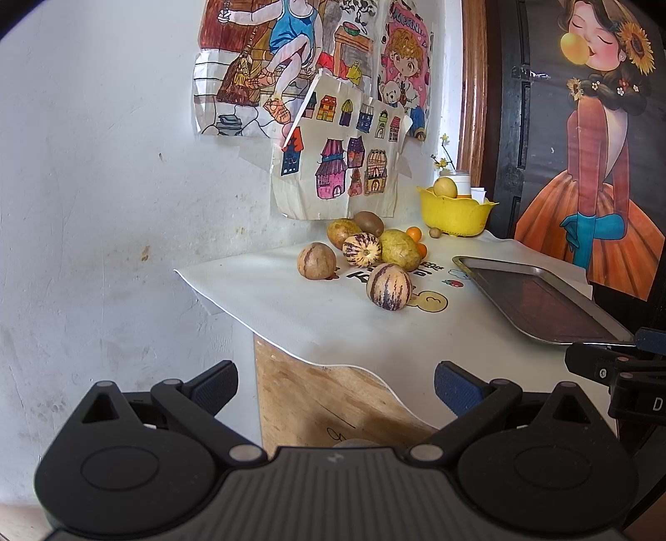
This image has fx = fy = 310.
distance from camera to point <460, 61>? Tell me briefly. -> Point <460, 61> sits 67.6 cm from the camera.
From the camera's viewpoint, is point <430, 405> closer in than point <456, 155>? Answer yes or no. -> yes
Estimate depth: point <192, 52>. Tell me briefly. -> Point <192, 52> appears at a camera distance of 27.3 cm.
